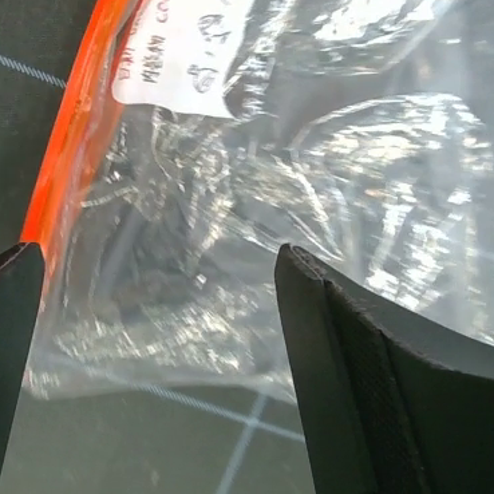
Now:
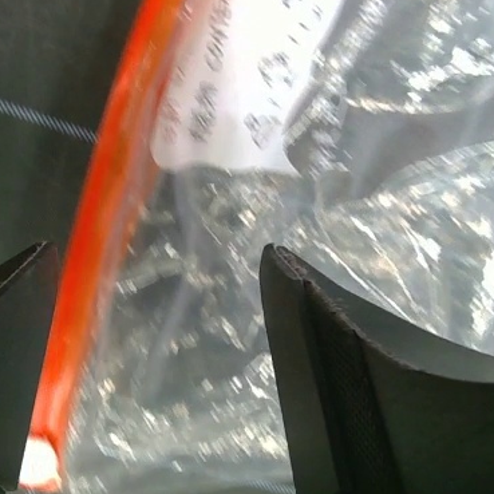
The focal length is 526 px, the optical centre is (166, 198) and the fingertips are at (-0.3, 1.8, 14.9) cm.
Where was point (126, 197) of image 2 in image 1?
[89, 130]
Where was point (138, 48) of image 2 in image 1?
[104, 10]
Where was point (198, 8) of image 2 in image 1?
out of view
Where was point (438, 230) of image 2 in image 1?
[349, 171]
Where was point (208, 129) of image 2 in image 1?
[157, 71]
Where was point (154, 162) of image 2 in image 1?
[113, 99]
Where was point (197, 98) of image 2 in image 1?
[148, 46]
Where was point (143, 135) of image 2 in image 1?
[105, 78]
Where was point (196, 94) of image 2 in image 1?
[147, 42]
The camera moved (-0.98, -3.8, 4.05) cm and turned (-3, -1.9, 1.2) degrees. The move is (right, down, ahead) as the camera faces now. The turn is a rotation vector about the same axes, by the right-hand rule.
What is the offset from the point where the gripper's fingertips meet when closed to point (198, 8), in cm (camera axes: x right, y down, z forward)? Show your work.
Match in image 1: out of view, so can't triangulate
Depth ≈ 14.2 cm
Right of the camera = (x - centre x) * depth / focal length = (198 - 166) * 14.2 / 526 = 0.9 cm
Down from the camera = (y - centre y) * depth / focal length = (8 - 198) * 14.2 / 526 = -5.1 cm
From the fingertips = (right, down, depth) - fingertips = (0.9, -5.1, 14.2) - (-0.3, 1.8, 14.9) = (1.2, -6.9, -0.7) cm
Would the fingertips close on that exact spot? no
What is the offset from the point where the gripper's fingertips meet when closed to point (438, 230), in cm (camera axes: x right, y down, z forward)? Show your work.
Match in image 1: (349, 171)
Lens distortion: small
Without the rotation = (349, 171) rotated by (3, 1.9, -1.2) degrees = (369, 139)
Parallax in y = 139 - 230 = -91 px
Pixels from centre = 139 - 198 = -59 px
Depth = (focal length * move down - pixels from centre * move ahead) / parallax = (526 * (-3.8) - (-59) * 4.05) / (-91) = (-1998.8 - (-238.95)) / (-91) = -1759.85 / (-91) = 19.3 cm
Right of the camera = (x - centre x) * depth / focal length = (438 - 166) * 19.3 / 526 = 10.0 cm
Down from the camera = (y - centre y) * depth / focal length = (230 - 198) * 19.3 / 526 = 1.2 cm
From the fingertips = (right, down, depth) - fingertips = (10.0, 1.2, 19.3) - (-0.3, 1.8, 14.9) = (10.3, -0.6, 4.4) cm
Would the fingertips close on that exact spot? no
